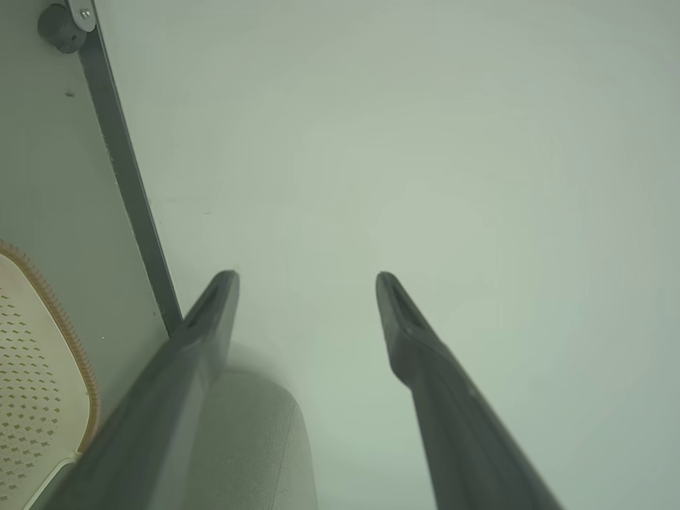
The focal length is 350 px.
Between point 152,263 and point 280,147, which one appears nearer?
point 280,147

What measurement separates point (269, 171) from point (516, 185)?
40.6cm

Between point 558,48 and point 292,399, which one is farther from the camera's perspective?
point 292,399

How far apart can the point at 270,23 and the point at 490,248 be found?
0.507 m

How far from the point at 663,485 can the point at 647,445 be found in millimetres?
140

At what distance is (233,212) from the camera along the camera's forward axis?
619mm

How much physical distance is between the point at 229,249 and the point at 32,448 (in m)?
0.415

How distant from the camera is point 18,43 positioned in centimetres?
43.4

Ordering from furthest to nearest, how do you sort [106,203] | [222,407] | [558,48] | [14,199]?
[222,407]
[106,203]
[558,48]
[14,199]

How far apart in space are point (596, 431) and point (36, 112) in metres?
1.250

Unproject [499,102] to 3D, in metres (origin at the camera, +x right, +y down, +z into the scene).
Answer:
(0.236, -0.226, 0.541)

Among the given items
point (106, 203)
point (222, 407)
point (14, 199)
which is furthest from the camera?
point (222, 407)

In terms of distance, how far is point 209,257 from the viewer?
658 millimetres

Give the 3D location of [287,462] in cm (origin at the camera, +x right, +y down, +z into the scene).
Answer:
(-10.4, 42.5, 66.9)

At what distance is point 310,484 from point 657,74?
100.2cm

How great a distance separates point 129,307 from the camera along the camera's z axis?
652 millimetres

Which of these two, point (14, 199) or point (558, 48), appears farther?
point (558, 48)

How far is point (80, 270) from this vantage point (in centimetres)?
54.2

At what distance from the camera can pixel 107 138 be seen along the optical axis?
1.853 ft

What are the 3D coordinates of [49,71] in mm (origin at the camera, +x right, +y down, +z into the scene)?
(-451, -289, 485)

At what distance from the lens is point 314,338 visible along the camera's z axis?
73.0cm

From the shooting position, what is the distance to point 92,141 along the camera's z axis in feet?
1.889

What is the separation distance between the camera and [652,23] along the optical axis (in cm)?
48.6
